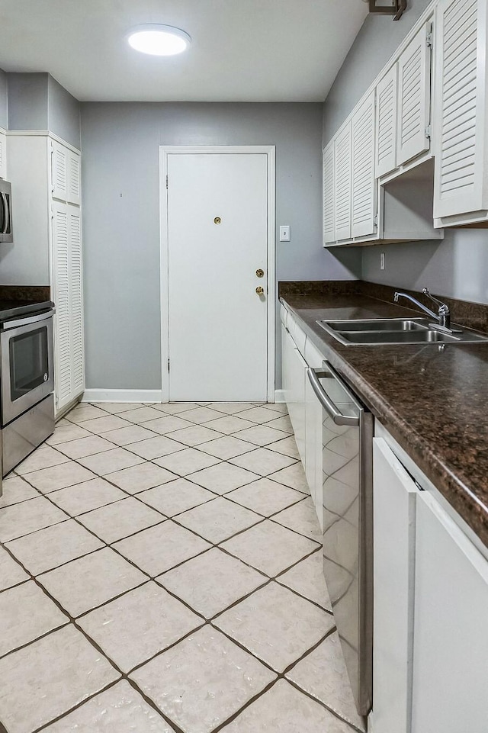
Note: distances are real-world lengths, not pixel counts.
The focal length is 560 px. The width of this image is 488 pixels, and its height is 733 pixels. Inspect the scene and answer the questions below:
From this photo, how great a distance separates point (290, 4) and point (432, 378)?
2.33 metres

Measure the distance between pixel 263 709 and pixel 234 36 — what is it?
127 inches

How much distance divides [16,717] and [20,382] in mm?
2045

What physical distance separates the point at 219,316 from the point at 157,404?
0.88 m

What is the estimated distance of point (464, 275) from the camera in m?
2.26

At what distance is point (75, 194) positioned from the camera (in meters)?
4.27

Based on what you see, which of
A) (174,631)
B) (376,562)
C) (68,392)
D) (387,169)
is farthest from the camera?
(68,392)

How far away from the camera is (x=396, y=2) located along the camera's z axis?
85.8 inches

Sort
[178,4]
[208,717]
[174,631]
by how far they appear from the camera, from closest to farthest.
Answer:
[208,717] < [174,631] < [178,4]

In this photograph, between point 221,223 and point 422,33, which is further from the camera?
point 221,223

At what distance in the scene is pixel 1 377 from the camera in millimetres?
2906

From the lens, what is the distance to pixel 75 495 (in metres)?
2.77

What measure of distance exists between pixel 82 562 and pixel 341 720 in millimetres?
1151

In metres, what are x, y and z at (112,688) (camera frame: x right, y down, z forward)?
(-0.35, 0.86, 1.50)

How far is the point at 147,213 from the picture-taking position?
14.7ft

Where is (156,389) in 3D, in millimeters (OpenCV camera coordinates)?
(-725, 190, 4668)

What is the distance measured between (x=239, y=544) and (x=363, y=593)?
3.56 ft

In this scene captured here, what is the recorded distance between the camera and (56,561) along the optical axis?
85.0 inches

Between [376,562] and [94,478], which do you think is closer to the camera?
[376,562]

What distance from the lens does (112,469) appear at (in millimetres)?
3129

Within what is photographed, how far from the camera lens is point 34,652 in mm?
1646

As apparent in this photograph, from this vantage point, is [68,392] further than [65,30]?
Yes

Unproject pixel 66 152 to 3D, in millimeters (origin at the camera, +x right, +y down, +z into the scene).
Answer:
(-1277, -1538, 4051)
